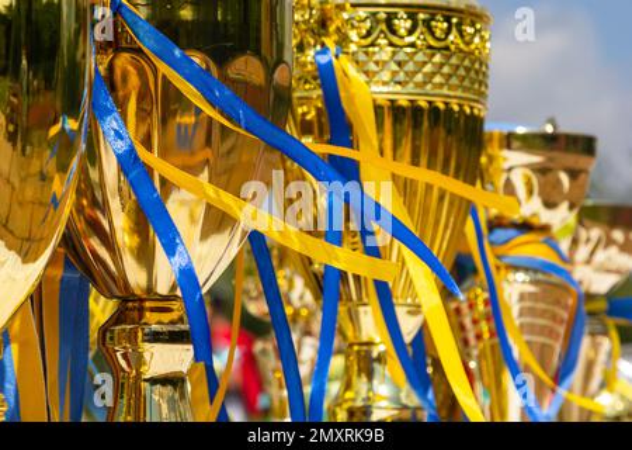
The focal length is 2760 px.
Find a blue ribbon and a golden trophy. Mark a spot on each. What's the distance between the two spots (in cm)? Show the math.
Blue ribbon: at (367, 236), depth ~ 179.4 cm
Golden trophy: at (527, 291), depth ~ 232.3 cm
Offset in the image plane ~ 15.2 cm
Depth offset = 232.3 - 179.4 = 52.9 cm
Total distance = sqrt(offset in the image plane**2 + depth offset**2) = sqrt(15.2**2 + 52.9**2) = 55.0 cm
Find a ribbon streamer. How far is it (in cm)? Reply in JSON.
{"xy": [413, 265], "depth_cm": 167.4}
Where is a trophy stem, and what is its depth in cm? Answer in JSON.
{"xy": [149, 360], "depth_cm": 152.7}
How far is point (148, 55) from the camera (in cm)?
151.3
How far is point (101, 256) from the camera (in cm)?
152.4
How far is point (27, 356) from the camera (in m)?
1.604
